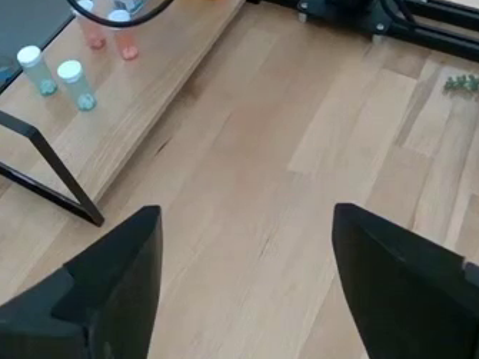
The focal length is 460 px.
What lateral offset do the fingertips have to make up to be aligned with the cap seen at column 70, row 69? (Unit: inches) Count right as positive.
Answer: -6.4
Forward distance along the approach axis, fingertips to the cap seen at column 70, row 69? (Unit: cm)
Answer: 40.2
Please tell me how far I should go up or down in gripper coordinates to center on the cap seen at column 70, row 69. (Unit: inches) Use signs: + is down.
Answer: 1.6
